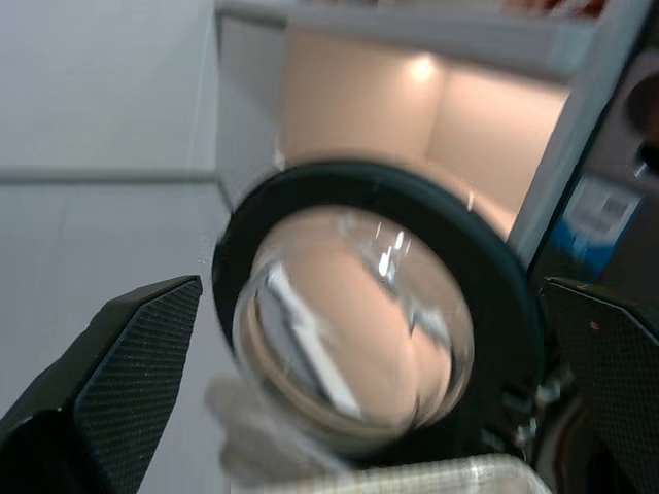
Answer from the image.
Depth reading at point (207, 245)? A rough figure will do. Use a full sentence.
The estimated depth of point (207, 245) from the camera is 1.4 m.
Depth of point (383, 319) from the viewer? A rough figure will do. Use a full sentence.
The depth at point (383, 319) is 0.4 m.
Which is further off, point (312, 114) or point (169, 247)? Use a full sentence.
Between point (312, 114) and point (169, 247), the greater distance from the camera belongs to point (169, 247).
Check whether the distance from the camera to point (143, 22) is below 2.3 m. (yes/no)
yes
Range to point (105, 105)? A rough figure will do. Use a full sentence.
In camera coordinates, point (105, 105) has a depth of 1.5 m.
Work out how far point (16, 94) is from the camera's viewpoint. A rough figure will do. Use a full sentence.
The camera is separated from point (16, 94) by 1.4 m.
